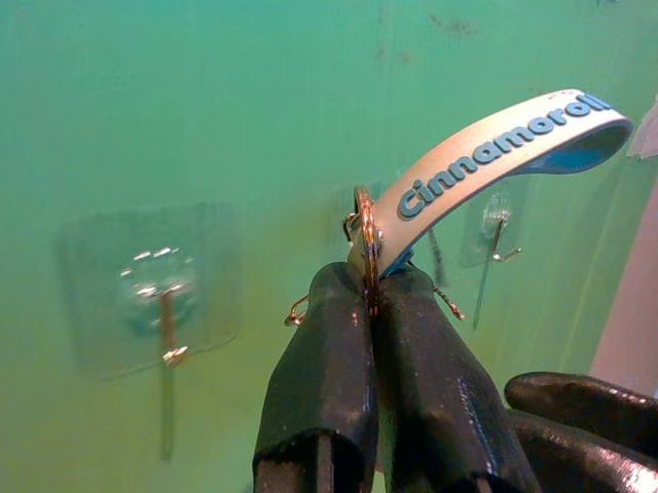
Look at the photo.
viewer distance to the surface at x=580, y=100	8.0 cm
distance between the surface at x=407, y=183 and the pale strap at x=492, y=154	1.7 cm
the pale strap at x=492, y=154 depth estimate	7.9 cm
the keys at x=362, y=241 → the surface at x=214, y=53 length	8.2 cm
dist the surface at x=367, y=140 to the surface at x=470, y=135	9.2 cm
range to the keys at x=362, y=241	8.7 cm
